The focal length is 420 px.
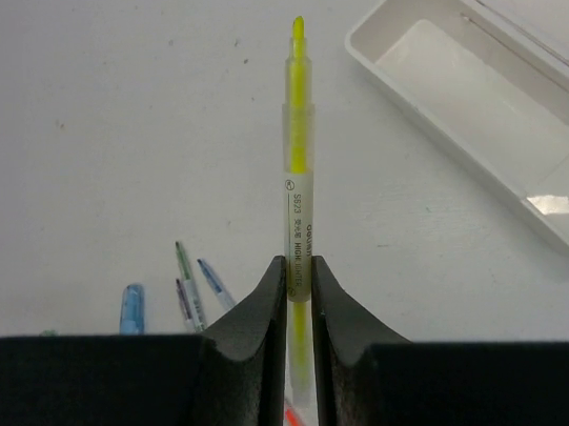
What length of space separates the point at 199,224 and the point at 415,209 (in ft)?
0.74

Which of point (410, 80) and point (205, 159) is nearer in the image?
point (410, 80)

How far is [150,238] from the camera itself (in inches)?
18.36

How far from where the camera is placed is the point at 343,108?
413 mm

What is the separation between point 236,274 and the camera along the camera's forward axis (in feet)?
1.39

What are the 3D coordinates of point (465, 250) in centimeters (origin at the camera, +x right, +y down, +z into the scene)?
(15.8, 3.3, 35.4)

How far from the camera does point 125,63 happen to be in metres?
0.52

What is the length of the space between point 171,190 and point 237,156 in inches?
3.37

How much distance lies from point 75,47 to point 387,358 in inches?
25.07

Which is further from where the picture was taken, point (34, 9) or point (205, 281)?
point (34, 9)

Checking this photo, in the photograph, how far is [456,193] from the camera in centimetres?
36.3

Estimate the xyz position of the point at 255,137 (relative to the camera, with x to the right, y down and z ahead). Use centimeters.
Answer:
(-3.1, -8.1, 44.2)

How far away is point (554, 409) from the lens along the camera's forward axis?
30 millimetres

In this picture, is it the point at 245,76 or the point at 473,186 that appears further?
the point at 245,76

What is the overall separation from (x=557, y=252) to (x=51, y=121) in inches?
23.38

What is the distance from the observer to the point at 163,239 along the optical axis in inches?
18.11

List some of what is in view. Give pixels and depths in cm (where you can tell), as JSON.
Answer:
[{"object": "white two-compartment tray", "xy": [380, 22], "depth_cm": 36.5}, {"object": "yellow pen", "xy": [296, 138]}]

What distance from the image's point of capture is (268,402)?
0.09 metres
